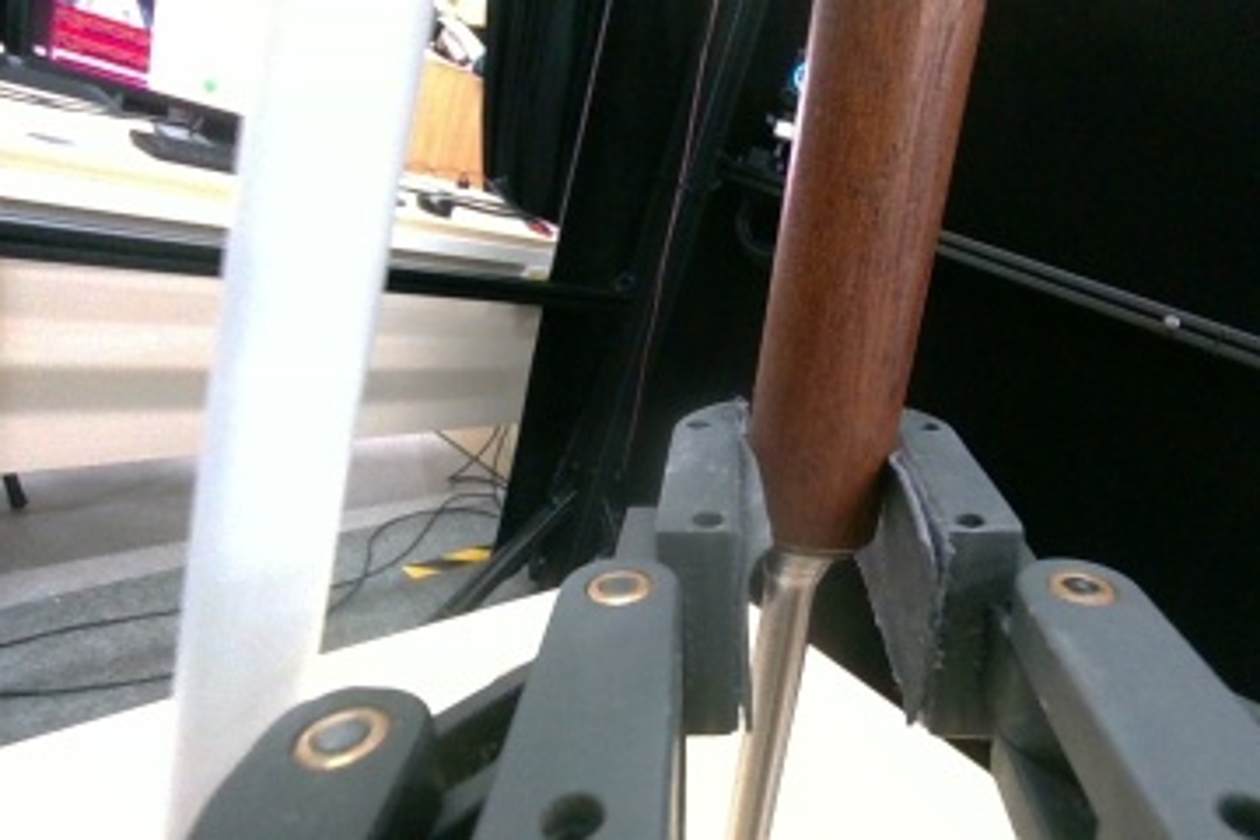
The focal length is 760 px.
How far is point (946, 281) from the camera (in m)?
1.20
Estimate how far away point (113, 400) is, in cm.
123.1
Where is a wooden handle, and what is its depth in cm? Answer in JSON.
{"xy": [890, 47], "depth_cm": 8.1}
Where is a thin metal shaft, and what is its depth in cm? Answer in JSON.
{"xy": [792, 568], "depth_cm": 10.2}
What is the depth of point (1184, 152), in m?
1.00
